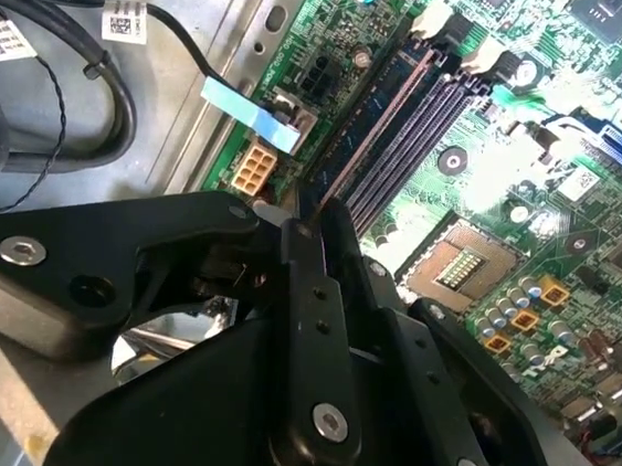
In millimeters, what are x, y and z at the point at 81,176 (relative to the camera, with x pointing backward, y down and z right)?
(-185, -25, -100)

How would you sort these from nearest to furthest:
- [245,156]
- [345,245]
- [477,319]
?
[345,245] → [245,156] → [477,319]

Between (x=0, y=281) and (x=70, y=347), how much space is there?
0.044ft

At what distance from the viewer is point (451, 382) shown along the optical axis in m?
0.085

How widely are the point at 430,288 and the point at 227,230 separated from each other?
131 mm

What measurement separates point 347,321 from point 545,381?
7.54 inches

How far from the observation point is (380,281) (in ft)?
0.382

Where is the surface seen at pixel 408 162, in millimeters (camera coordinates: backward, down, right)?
(-167, -27, 37)

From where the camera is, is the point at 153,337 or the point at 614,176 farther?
the point at 153,337

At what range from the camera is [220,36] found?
158mm

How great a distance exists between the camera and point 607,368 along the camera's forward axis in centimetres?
23.7

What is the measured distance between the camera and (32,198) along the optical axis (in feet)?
0.621

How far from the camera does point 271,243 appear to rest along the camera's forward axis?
0.373 feet

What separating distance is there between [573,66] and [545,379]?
16.9 cm

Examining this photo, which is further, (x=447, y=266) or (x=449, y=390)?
(x=447, y=266)

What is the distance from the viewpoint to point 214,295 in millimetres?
106

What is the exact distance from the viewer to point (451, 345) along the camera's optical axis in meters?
0.105
